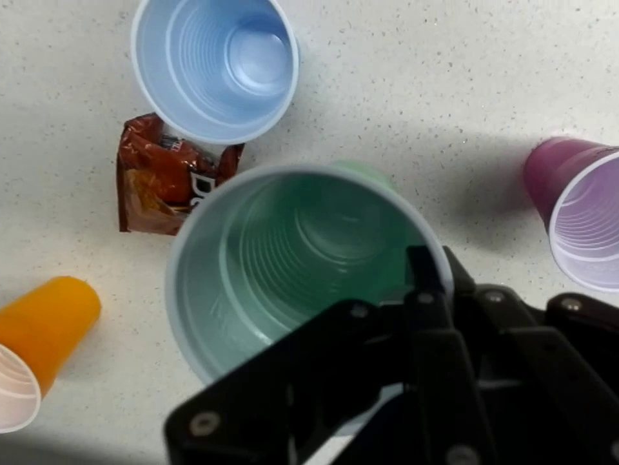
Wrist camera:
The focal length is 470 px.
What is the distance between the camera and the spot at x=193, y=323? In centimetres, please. around 17.2 cm
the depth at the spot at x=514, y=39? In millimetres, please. around 347 mm
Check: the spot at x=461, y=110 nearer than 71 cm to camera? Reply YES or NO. YES
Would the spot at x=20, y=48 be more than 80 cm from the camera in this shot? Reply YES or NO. NO
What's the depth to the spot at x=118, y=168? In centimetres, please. around 38.9 cm
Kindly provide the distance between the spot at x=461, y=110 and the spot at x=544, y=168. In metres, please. around 0.083 m
